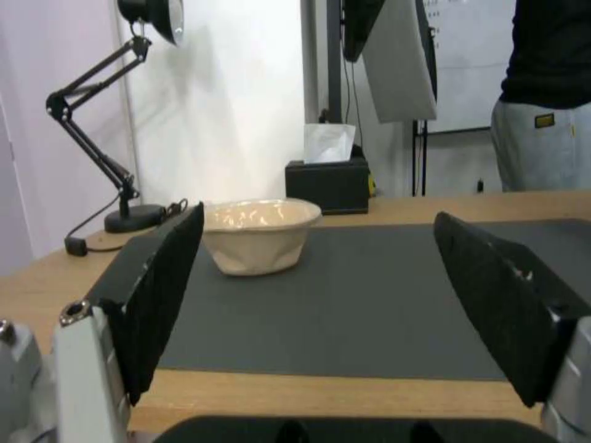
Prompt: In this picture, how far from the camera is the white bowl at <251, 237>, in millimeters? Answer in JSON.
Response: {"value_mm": 425}

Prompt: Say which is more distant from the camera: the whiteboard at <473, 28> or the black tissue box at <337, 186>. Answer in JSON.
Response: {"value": "whiteboard"}

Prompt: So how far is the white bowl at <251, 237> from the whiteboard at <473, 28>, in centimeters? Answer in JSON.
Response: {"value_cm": 281.1}

